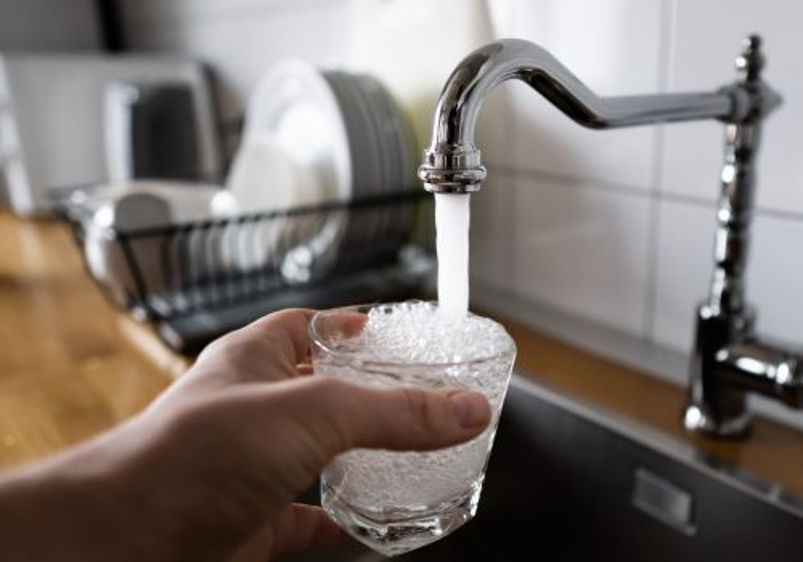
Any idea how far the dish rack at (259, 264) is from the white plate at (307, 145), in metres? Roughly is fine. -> About 0.14 m apart.
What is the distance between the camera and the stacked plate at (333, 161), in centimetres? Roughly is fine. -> I'd estimate 122 cm.
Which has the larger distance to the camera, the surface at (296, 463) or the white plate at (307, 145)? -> The white plate at (307, 145), I'd say.
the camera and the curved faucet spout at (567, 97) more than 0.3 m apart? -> yes
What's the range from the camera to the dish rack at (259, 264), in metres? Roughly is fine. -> Looks like 1.24 m.
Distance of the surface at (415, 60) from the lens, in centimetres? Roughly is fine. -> I'd say 122 cm.
